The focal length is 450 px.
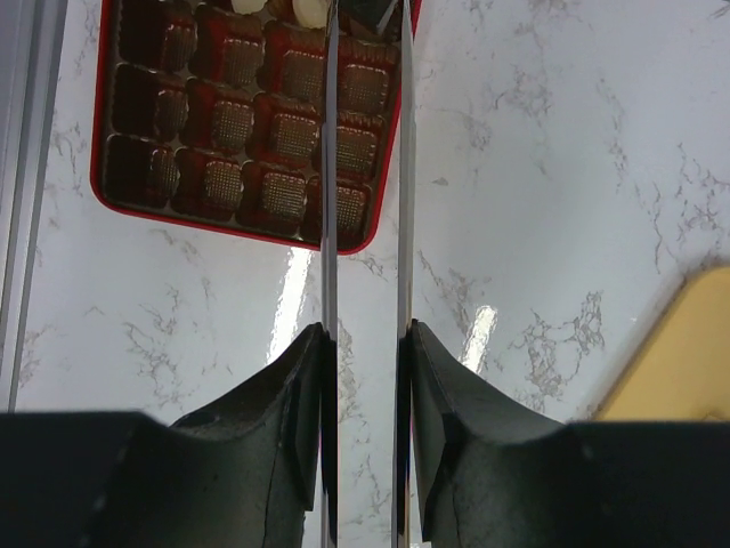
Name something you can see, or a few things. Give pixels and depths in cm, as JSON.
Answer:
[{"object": "red box", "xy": [228, 125], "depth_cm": 29.9}]

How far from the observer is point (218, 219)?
29.1cm

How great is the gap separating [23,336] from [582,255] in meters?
0.45

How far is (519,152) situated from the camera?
32.8 centimetres

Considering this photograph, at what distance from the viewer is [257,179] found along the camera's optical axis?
0.31 meters

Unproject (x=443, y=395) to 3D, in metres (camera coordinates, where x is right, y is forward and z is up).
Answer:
(0.014, 0.087, -0.023)

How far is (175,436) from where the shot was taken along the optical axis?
40 millimetres

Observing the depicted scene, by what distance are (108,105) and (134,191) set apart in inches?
2.31

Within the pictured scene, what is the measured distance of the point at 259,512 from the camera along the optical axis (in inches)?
2.48

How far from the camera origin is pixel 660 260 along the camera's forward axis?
342 millimetres

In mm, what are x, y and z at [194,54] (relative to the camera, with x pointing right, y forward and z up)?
(-112, 280, 139)

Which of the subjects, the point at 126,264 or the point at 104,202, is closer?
the point at 104,202

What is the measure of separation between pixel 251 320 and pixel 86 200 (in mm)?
155

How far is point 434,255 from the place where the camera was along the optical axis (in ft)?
1.13

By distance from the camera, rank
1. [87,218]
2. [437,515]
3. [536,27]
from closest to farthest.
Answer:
[437,515]
[536,27]
[87,218]

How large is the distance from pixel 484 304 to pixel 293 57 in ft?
0.73

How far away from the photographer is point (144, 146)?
306 mm

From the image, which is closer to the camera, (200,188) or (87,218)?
(200,188)
